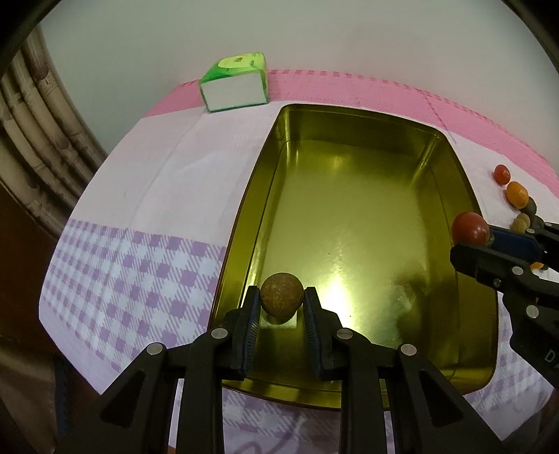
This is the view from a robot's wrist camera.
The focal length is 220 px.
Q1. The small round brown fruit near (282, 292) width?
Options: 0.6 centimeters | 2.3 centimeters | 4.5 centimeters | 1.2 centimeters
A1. 2.3 centimeters

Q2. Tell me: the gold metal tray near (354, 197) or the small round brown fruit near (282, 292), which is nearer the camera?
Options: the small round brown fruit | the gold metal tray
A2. the small round brown fruit

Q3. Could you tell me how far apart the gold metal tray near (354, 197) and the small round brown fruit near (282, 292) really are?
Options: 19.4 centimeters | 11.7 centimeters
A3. 11.7 centimeters

